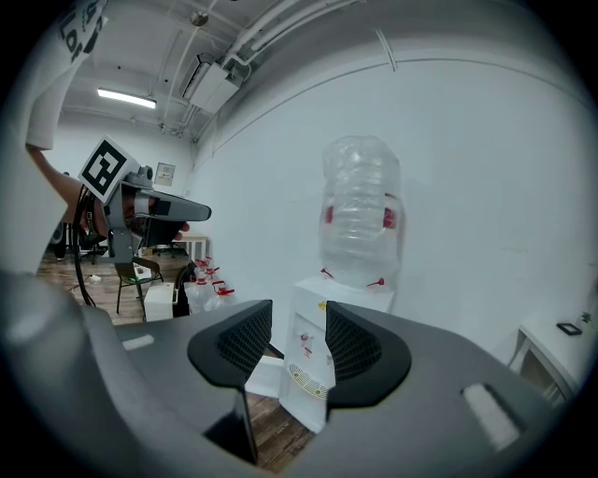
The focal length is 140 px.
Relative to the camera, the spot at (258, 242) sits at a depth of 1.050 meters.
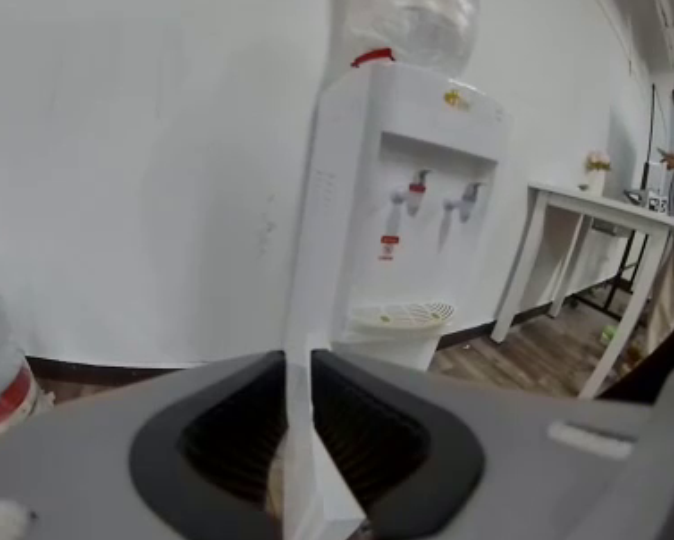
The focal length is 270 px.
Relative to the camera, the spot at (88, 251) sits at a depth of 0.448 meters.
